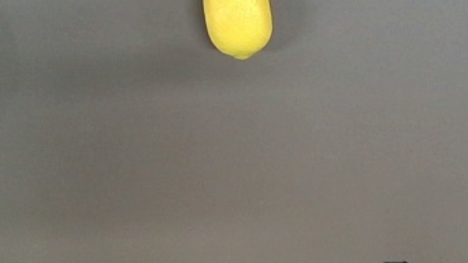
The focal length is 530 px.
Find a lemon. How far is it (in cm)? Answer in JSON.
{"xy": [237, 7], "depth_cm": 45.4}
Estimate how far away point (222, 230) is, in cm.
59.8
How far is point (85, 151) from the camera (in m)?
0.563
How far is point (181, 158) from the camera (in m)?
0.566
